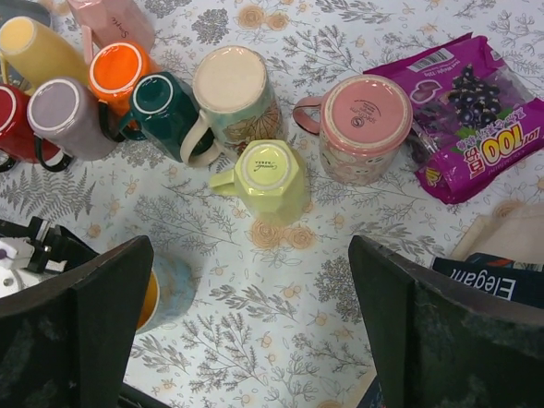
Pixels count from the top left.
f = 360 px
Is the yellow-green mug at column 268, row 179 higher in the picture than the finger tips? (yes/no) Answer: yes
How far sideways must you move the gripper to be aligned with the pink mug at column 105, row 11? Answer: 18cm to the left
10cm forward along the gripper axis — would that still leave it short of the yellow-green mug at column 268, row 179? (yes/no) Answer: yes
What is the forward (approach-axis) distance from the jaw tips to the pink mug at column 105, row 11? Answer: 39cm
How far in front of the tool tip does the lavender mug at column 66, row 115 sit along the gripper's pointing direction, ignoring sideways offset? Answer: 28cm
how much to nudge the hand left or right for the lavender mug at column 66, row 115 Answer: 22cm to the left
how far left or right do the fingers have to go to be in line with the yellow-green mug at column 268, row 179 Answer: 2cm to the right
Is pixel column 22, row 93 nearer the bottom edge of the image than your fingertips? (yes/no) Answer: no
